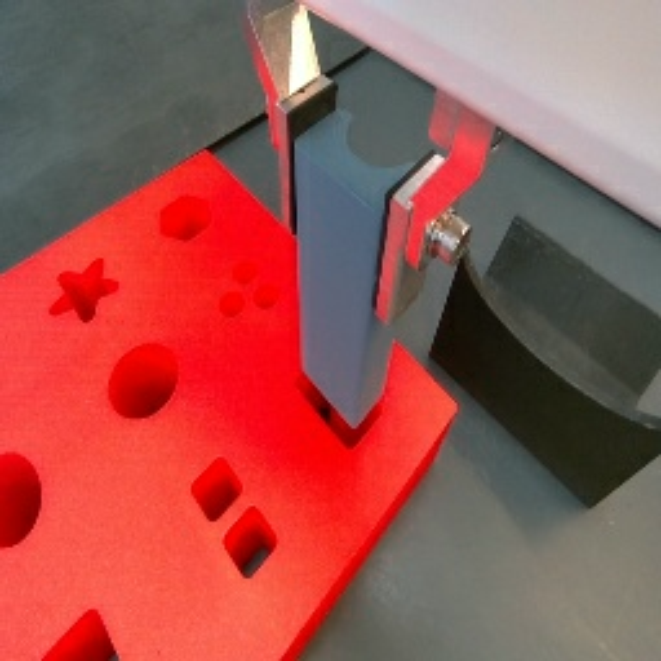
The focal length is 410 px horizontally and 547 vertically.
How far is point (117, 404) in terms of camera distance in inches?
8.34

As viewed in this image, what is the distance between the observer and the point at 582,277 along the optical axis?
284 millimetres

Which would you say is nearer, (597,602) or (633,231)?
(597,602)

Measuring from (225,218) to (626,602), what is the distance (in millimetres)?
285

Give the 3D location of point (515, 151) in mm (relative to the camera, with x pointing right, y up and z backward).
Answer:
(193, 137, -403)

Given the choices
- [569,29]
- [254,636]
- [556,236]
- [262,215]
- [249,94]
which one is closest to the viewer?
[569,29]

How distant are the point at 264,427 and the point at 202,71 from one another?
0.941 ft

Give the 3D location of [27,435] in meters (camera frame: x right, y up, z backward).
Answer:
(-0.141, -0.036, -0.191)

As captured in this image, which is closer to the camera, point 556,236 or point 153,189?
point 153,189

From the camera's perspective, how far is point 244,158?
0.384m

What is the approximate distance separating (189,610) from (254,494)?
4.3cm

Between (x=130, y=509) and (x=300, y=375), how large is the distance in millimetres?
93

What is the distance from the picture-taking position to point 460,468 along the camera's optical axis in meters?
0.245

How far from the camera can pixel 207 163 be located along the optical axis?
293 mm

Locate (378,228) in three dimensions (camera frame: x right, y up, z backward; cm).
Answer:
(1.6, 2.2, -11.6)

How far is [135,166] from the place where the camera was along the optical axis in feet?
1.124

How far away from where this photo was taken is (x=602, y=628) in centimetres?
20.8

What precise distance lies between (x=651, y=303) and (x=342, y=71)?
35.0 centimetres

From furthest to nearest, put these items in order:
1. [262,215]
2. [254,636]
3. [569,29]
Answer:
[262,215]
[254,636]
[569,29]

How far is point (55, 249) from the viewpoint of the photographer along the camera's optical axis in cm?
24.7

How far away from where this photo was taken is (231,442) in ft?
0.636

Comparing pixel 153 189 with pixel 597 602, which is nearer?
pixel 597 602

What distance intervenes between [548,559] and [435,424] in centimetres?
9.4
